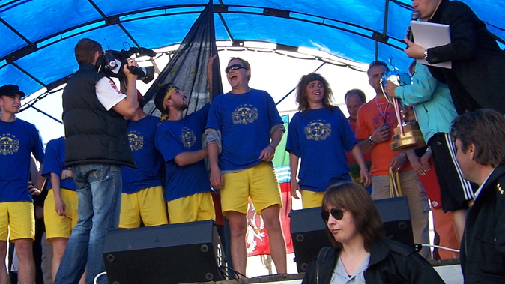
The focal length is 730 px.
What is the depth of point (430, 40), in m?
3.940
